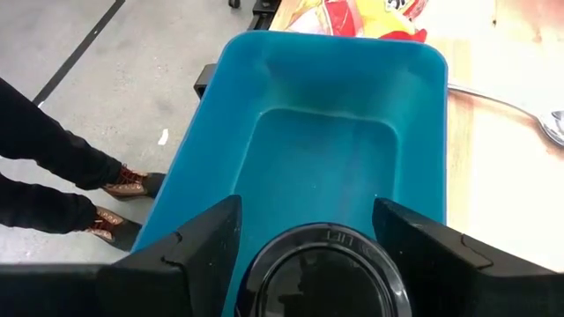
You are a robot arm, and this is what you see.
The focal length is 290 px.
<question>How far from the camera would you say the point at 527,120 is (meters)?</question>
<answer>0.201 metres</answer>
<question>How far from the camera would you say the point at 107,156 is (meters)?</question>
<answer>1.042 metres</answer>
<question>How far from the camera would you say the point at 110,112 is (meters)?</question>
<answer>1.372 metres</answer>
<question>How far from the camera would you say the point at 256,103 is (meters)?</question>
<answer>0.223 metres</answer>
<question>How far from the camera would you say the point at 149,141 is (meters)?</question>
<answer>1.264 metres</answer>
<question>How far from the camera would you say the point at 383,255 is (meters)?</question>
<answer>0.070 metres</answer>
<question>Please compute the straight-line distance between the point at 169,49 and the point at 256,103. Measure in meters.</question>
<answer>1.535 metres</answer>
